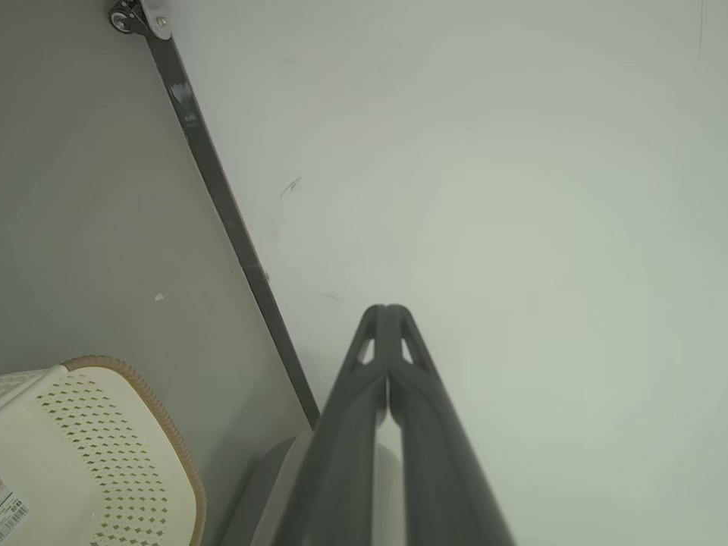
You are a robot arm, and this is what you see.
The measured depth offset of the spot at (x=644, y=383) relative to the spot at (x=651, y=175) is 7.5 in.
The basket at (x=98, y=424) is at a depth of 17.8 in.
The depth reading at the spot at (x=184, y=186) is 29.2 in.
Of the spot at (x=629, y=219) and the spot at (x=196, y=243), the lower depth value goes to the spot at (x=629, y=219).
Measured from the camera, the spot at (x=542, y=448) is 38.3 in away.
